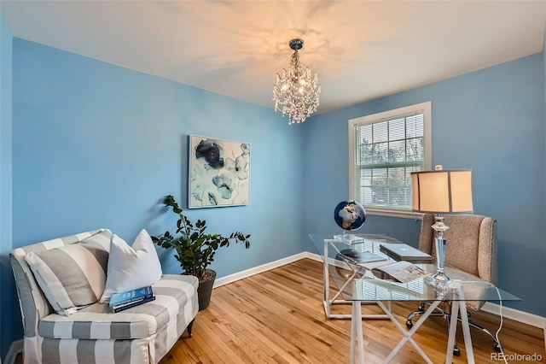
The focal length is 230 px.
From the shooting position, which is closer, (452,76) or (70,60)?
(70,60)

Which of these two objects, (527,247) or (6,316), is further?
(527,247)

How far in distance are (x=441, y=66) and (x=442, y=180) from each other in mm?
1606

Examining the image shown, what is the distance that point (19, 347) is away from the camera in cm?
171

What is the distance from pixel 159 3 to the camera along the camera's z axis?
1462 millimetres

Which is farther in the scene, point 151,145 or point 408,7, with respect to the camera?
point 151,145

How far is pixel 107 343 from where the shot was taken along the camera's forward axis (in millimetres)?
1357

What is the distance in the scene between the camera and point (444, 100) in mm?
2535

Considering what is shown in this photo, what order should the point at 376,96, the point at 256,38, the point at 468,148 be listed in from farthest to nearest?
the point at 376,96 > the point at 468,148 > the point at 256,38

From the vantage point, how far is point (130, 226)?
2.23m

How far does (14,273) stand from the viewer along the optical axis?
1379 millimetres

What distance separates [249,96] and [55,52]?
1.85m

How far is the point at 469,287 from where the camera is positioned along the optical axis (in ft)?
4.56

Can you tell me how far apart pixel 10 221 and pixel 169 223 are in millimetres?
1152

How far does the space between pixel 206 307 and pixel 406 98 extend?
10.9ft

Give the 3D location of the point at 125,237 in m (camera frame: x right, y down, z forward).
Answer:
(-1.42, 0.53, 2.20)

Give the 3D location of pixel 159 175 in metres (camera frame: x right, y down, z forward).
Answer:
(-1.20, -0.07, 2.43)

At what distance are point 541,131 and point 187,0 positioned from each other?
3.01 meters

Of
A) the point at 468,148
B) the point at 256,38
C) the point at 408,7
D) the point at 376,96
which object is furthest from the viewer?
the point at 376,96

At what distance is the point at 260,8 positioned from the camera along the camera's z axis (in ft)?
4.91

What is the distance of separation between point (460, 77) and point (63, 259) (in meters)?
3.84

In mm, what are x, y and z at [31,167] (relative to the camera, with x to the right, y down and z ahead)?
(-1896, -117, 1801)

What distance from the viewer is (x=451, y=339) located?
1.34m
